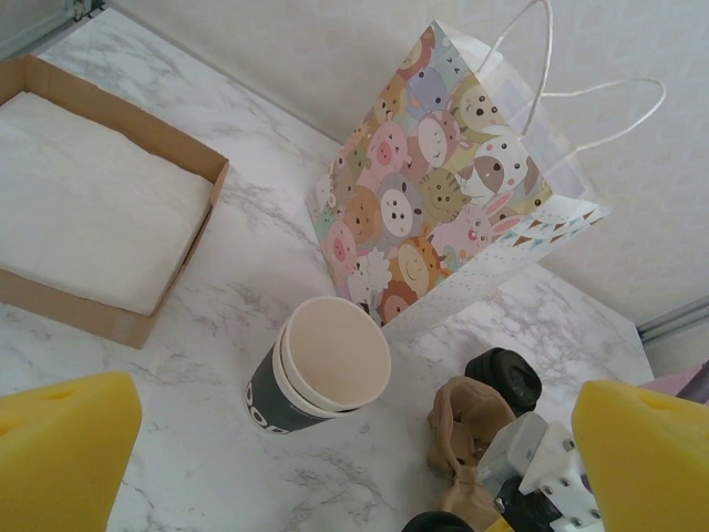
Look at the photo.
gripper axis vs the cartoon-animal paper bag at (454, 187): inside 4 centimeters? No
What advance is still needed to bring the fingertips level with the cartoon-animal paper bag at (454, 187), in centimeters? 29.4
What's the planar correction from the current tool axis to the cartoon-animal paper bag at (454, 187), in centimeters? right by 8.2, then down by 5.5
